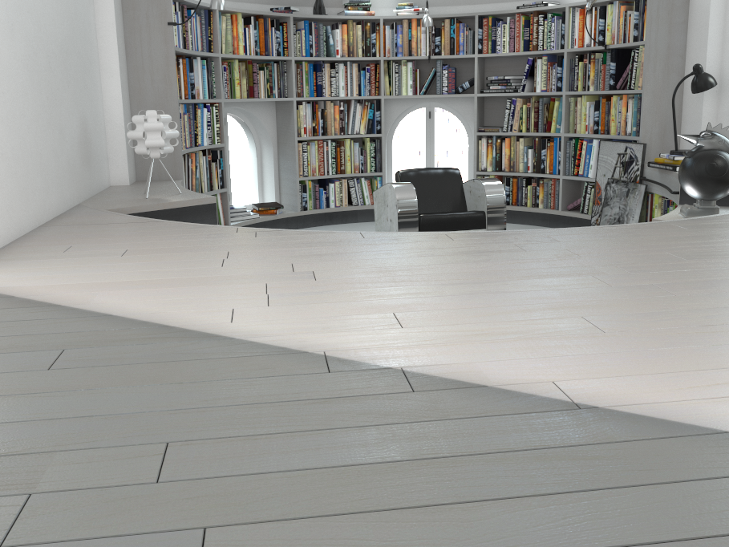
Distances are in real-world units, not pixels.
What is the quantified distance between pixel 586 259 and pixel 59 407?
1781 millimetres

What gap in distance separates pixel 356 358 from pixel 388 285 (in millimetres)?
625

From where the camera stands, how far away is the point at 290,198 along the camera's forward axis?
7.07 metres

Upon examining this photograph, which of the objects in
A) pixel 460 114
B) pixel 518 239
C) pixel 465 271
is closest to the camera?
pixel 465 271

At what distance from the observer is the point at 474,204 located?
534 centimetres

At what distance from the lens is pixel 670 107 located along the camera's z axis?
5.71m

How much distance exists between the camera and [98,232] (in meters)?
3.17

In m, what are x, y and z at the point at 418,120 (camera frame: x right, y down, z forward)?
(2.42, -6.89, 31.80)

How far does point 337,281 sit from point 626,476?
130cm

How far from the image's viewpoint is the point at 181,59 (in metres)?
5.43

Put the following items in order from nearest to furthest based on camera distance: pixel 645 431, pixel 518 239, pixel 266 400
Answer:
pixel 645 431 → pixel 266 400 → pixel 518 239

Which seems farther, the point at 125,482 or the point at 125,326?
the point at 125,326

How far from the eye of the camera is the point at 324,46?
22.5ft

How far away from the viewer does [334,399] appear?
1377 millimetres

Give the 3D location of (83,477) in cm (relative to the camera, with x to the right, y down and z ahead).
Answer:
(-43, 32, 111)

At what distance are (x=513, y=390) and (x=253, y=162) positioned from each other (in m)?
16.5

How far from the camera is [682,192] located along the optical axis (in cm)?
472

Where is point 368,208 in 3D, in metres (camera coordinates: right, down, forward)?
(0.04, -0.68, 7.33)

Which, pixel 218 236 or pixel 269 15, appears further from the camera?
pixel 269 15

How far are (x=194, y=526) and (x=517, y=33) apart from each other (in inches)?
256

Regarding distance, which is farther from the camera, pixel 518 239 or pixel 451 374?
pixel 518 239

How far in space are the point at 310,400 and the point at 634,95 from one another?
210 inches

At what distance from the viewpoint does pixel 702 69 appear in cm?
512
